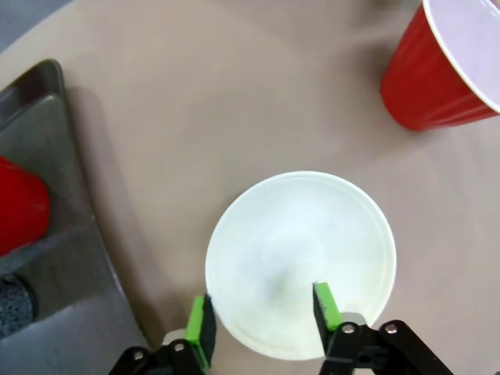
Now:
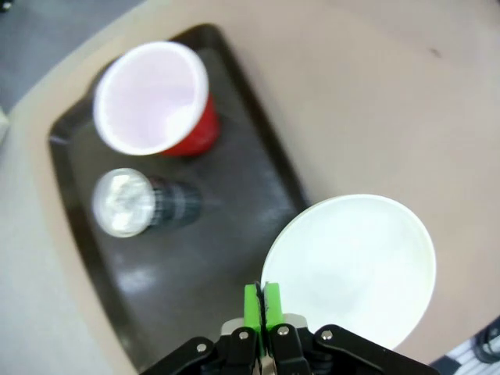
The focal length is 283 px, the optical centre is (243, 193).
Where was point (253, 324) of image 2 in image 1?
on the gripper
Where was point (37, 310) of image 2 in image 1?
out of view
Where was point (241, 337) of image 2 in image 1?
on the gripper
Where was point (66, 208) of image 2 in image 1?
out of view
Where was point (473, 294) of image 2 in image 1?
out of view
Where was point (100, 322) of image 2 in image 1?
out of view
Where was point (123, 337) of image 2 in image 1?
out of view
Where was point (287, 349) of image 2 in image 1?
on the gripper
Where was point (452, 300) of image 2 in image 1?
out of view
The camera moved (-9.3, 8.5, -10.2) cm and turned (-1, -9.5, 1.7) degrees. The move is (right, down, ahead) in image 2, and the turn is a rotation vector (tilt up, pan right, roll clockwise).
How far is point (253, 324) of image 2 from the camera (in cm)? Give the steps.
In image 1: it moves with the camera, so can't triangulate
Depth by eye: about 10.5 cm
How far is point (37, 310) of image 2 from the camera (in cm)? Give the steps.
In image 1: out of view, so can't triangulate
Depth by eye: about 33.9 cm
